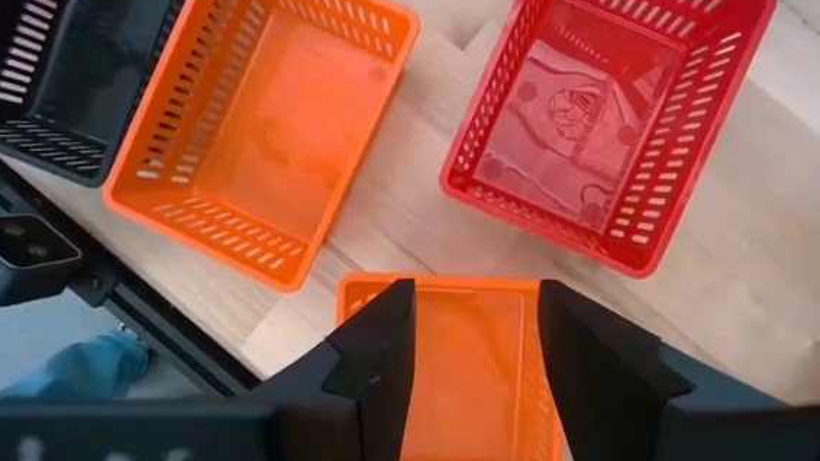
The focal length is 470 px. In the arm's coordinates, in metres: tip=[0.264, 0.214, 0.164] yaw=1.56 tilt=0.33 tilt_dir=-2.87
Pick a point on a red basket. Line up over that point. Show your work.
Red basket: at (616, 70)
Where the gripper would land: (481, 236)
Gap right in the picture ≈ 0.080 m
Gap up in the picture ≈ 0.100 m
Picture right, in the arm's axes = (cos(yaw), sin(yaw)) = (cos(1.56), sin(1.56)) = (0.011, 1.000)
Picture up, in the arm's axes = (-sin(yaw), cos(yaw)) = (-1.000, 0.011)
Move = gap right × picture right + gap up × picture up = 0.080 × (0.011, 1.000) + 0.100 × (-1.000, 0.011) = (-0.099, 0.081) m
Goal = tip + move = (0.264, 0.214) + (-0.099, 0.081) = (0.165, 0.295) m
Length of the move = √((-0.099)² + 0.081²) = 0.128 m
Lined up already (within 0.02 m)? 0.128 ≥ 0.02, so no
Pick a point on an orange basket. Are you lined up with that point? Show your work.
Orange basket: at (274, 80)
Where the gripper would land: (481, 236)
Gap right in the picture ≈ -0.127 m
Gap up in the picture ≈ 0.095 m
Picture right, in the arm's axes = (cos(yaw), sin(yaw)) = (cos(1.56), sin(1.56)) = (0.011, 1.000)
Picture up, in the arm's axes = (-sin(yaw), cos(yaw)) = (-1.000, 0.011)
Move = gap right × picture right + gap up × picture up = -0.127 × (0.011, 1.000) + 0.095 × (-1.000, 0.011) = (-0.096, -0.126) m
Goal = tip + move = (0.264, 0.214) + (-0.096, -0.126) = (0.168, 0.088) m
Length of the move = √((-0.096)² + (-0.126)²) = 0.158 m
Lined up (within 0.02 m)? 0.158 ≥ 0.02, so no
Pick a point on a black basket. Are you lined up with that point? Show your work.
Black basket: at (76, 13)
Where the gripper would land: (481, 236)
Gap right in the picture ≈ -0.253 m
Gap up in the picture ≈ 0.137 m
Picture right, in the arm's axes = (cos(yaw), sin(yaw)) = (cos(1.56), sin(1.56)) = (0.011, 1.000)
Picture up, in the arm's axes = (-sin(yaw), cos(yaw)) = (-1.000, 0.011)
Move = gap right × picture right + gap up × picture up = -0.253 × (0.011, 1.000) + 0.137 × (-1.000, 0.011) = (-0.140, -0.251) m
Goal = tip + move = (0.264, 0.214) + (-0.140, -0.251) = (0.124, -0.037) m
Length of the move = √((-0.140)² + (-0.251)²) = 0.287 m
Lined up (within 0.02 m)? 0.287 ≥ 0.02, so no
